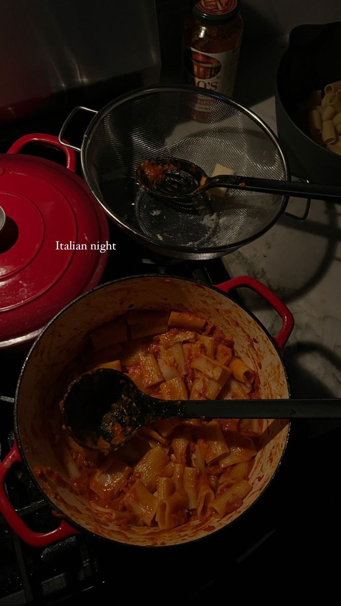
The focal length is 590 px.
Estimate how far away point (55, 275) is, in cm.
58.6
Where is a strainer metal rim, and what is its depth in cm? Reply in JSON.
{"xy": [210, 95], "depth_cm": 72.2}
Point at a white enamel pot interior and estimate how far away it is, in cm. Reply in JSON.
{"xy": [71, 341], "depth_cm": 60.9}
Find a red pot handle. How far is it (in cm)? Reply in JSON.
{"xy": [269, 300], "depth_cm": 57.3}
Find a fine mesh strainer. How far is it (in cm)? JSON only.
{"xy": [189, 142], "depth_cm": 75.7}
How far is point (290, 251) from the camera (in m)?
0.728
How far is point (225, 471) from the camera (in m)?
0.574
